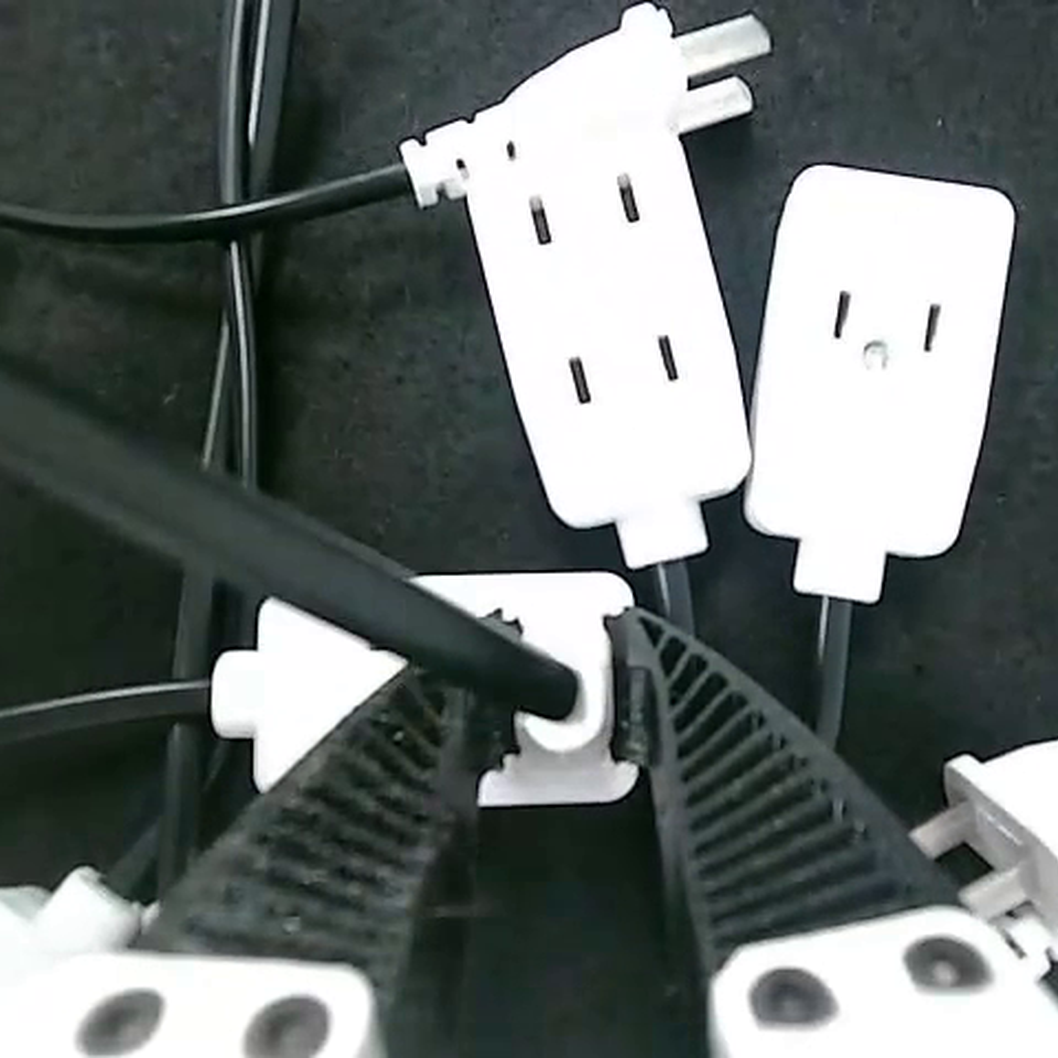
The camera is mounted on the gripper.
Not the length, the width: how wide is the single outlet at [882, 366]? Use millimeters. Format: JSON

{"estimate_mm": 29}

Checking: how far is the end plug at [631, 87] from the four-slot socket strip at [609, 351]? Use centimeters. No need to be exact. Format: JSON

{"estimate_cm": 3}

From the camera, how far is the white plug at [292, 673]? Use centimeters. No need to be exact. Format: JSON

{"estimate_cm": 12}

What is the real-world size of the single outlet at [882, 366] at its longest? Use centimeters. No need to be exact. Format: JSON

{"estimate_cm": 6}

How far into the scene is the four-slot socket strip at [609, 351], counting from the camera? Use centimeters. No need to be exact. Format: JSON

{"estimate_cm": 13}

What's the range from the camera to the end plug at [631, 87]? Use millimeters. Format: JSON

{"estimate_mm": 130}

